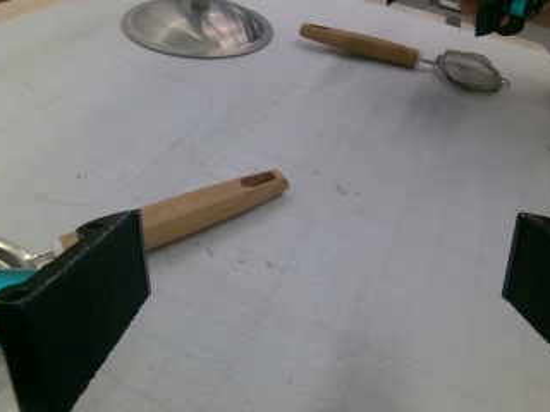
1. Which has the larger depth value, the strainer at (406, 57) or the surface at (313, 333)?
The strainer at (406, 57) is the more distant one.
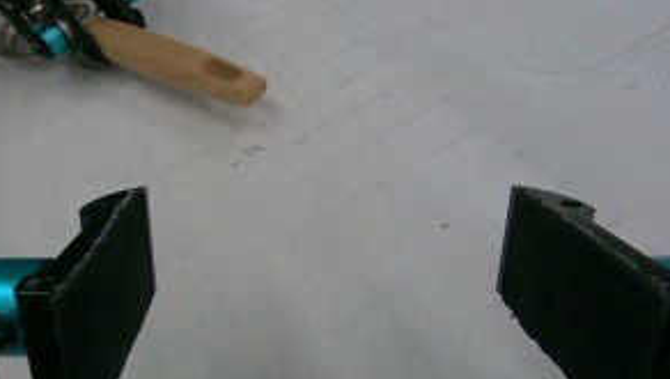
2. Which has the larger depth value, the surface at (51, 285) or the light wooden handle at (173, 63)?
The light wooden handle at (173, 63) is the more distant one.
